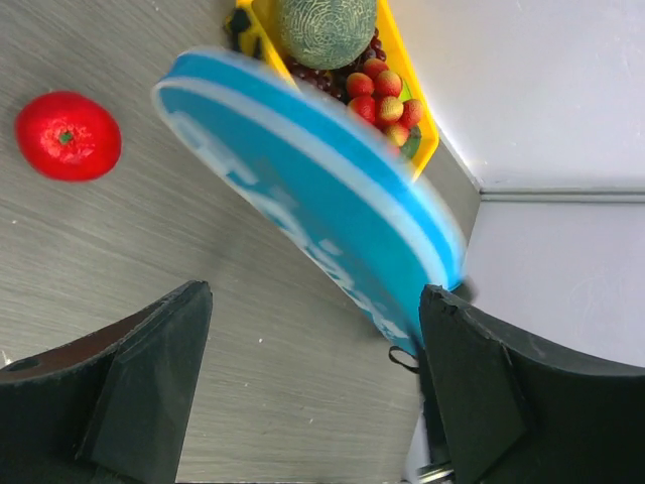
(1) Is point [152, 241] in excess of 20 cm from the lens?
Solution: yes
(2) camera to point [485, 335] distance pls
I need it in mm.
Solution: approx. 93 mm
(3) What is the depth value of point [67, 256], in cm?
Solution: approx. 37.3 cm
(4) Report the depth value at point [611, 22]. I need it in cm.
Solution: approx. 52.9 cm
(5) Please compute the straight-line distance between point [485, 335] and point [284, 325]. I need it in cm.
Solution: approx. 50.0 cm
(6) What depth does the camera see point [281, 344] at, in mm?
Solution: approx. 575 mm
